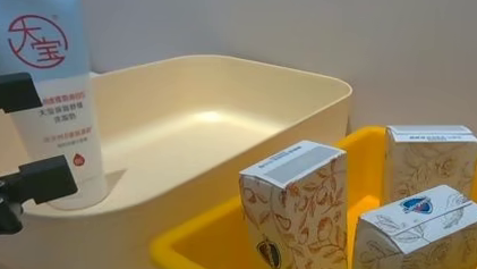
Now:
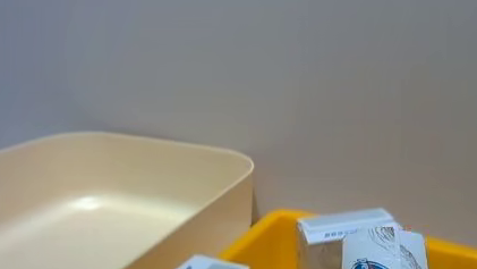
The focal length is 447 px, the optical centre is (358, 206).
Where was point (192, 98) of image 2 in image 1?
[303, 27]
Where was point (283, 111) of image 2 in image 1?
[383, 42]
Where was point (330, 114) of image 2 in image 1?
[425, 46]
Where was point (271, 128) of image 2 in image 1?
[370, 58]
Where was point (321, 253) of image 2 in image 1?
[404, 152]
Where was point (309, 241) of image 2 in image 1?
[396, 140]
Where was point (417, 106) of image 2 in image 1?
out of view
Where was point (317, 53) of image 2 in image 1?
out of view
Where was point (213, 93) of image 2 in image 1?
[322, 23]
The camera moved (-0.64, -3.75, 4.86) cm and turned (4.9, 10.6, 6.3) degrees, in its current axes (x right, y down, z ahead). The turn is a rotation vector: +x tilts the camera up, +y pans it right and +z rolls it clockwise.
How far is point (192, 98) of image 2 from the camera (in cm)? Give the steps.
Same point in image 1: (303, 27)
Lens distortion: small
Corrected for the turn = (303, 27) rotated by (-4.9, -10.6, -6.3) degrees = (201, 75)
Parallax in y = 75 − 98 = -23 px
Pixels from centre = 75 − 206 = -131 px
Depth = (focal length × move down − pixels from centre × move ahead) / parallax = (447 × (-3.75) − (-131) × 4.86) / (-23) = (-1676.25 − (-636.66)) / (-23) = -1039.59 / (-23) = 45.2 cm
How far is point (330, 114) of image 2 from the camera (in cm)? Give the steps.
Same point in image 1: (425, 46)
Lens distortion: small
Corrected for the turn = (425, 46) rotated by (-4.9, -10.6, -6.3) degrees = (326, 87)
Parallax in y = 87 − 114 = -27 px
Pixels from centre = 87 − 206 = -119 px
Depth = (focal length × move down − pixels from centre × move ahead) / parallax = (447 × (-3.75) − (-119) × 4.86) / (-27) = (-1676.25 − (-578.34)) / (-27) = -1097.91 / (-27) = 40.7 cm
